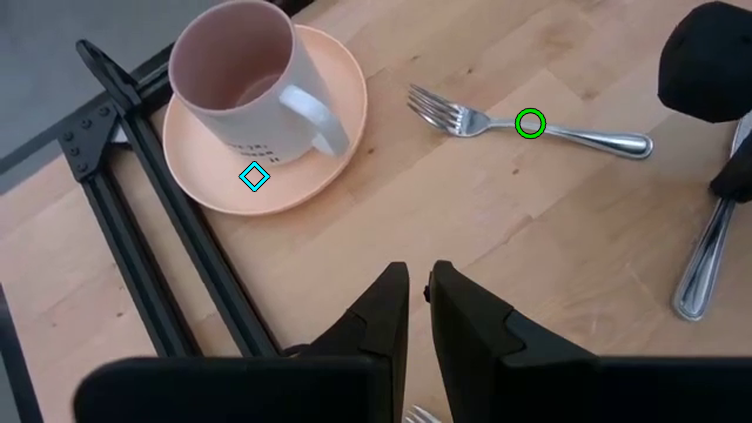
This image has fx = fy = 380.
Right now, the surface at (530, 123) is 243 mm from the gripper tips.
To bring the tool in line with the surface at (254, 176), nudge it left.
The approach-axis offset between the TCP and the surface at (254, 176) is 222 mm.
